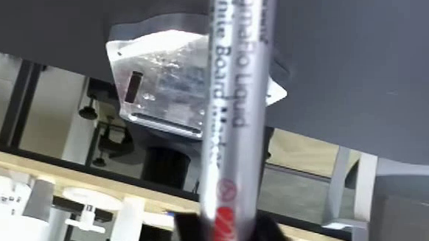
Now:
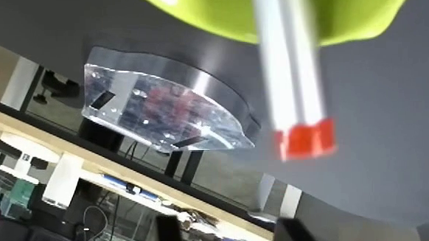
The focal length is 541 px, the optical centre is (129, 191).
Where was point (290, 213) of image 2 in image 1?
[365, 212]
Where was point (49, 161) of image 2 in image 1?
[113, 210]
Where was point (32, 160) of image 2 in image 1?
[96, 211]
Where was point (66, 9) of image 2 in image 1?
out of view
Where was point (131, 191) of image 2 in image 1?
hidden
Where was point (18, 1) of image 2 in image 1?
out of view
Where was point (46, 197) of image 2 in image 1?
out of view
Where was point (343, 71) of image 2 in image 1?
out of view
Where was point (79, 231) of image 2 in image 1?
out of view
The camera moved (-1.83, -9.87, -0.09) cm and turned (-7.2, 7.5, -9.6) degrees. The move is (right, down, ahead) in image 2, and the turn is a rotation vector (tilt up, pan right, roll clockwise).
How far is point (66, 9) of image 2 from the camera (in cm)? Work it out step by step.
In image 1: out of view, so can't triangulate
Depth by eye ≈ 45.4 cm
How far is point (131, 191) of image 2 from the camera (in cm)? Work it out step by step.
In image 1: hidden, so can't triangulate
Depth by eye ≈ 178.1 cm
